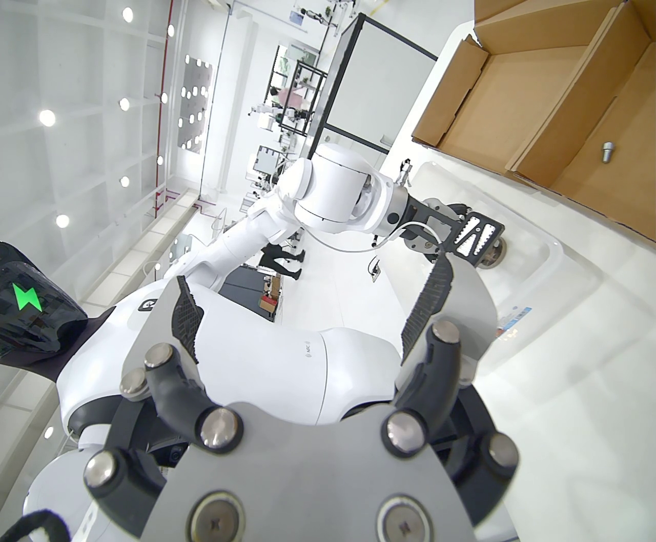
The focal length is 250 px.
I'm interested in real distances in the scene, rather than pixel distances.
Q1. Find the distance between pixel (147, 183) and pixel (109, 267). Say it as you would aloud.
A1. Two hundred twenty-nine centimetres.

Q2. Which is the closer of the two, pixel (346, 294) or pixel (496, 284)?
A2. Pixel (496, 284).

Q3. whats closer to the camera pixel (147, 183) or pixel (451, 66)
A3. Pixel (451, 66).

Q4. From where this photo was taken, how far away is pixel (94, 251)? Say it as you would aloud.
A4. Five hundred twenty-six centimetres.

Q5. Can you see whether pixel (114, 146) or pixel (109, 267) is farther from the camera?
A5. Pixel (109, 267).

